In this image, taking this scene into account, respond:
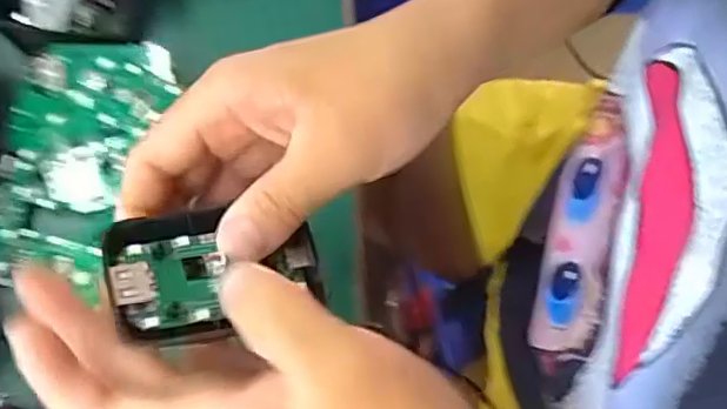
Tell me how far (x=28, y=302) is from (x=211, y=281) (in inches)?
2.38

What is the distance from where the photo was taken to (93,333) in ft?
0.730

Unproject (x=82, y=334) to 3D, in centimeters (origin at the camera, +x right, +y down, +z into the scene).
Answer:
(-9.1, 4.2, 22.1)

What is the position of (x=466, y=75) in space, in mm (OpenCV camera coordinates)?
(36, -45, 237)

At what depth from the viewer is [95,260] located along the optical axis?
1.066 ft

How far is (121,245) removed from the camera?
21.5 centimetres

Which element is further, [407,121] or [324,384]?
[407,121]

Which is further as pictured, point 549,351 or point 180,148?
point 549,351

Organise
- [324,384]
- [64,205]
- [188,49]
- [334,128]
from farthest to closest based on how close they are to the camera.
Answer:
1. [188,49]
2. [64,205]
3. [334,128]
4. [324,384]

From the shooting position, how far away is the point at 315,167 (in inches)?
8.50

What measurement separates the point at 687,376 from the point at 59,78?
0.310 m

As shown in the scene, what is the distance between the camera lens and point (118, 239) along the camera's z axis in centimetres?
21.4

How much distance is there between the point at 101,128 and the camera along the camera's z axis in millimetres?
334

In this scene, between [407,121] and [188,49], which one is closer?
[407,121]

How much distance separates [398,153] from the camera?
21.9cm

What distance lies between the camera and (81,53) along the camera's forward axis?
13.47 inches

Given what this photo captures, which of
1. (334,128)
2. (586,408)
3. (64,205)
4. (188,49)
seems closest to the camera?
(334,128)

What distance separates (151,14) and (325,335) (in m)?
0.261

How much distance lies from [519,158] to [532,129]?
23mm

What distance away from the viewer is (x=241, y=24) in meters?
0.407

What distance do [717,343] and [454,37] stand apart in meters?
0.125

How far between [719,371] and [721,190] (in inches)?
2.17

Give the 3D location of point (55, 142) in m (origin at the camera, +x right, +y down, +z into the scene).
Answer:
(-0.151, -0.030, 0.334)
